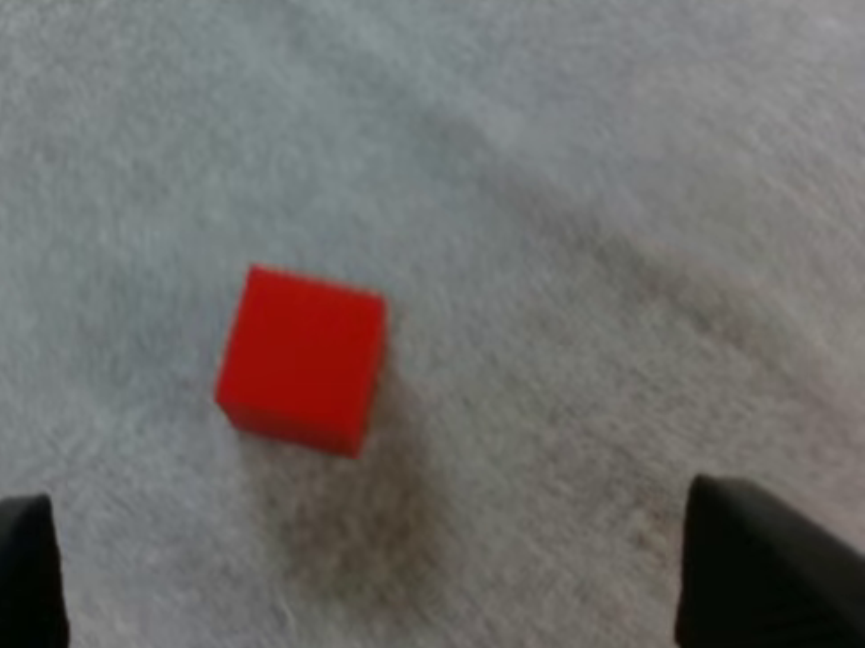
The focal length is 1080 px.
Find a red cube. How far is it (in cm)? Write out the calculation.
Location: (305, 344)
Edges: (283, 438), (323, 281)
Apparent size = √((323 − 283)² + (438 − 281)²) = 162 px
Physical size ≈ 4.7 cm
Depth = focal length × physical size / apparent size = 1080 × 4.7 / 162 = 31.3 cm
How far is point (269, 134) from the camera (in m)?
0.355
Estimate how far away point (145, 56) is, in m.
0.370
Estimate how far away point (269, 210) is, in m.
0.347
